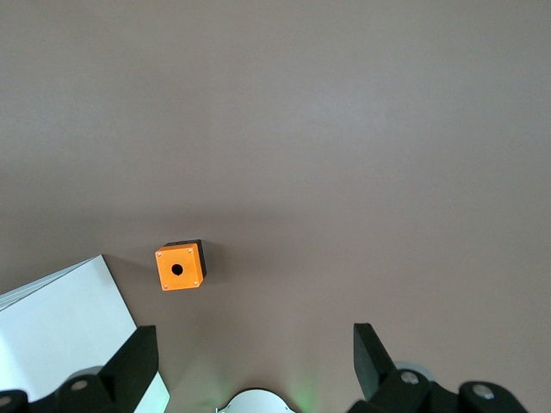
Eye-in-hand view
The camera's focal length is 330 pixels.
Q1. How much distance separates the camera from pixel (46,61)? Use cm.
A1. 62.1 cm or so.

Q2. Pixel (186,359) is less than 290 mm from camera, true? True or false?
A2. false

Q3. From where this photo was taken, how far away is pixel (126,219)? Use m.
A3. 0.667 m or so.

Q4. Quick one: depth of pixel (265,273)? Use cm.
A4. Depth: 67.5 cm.

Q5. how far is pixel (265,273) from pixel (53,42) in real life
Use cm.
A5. Just about 59.3 cm.

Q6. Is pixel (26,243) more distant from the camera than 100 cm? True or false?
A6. false

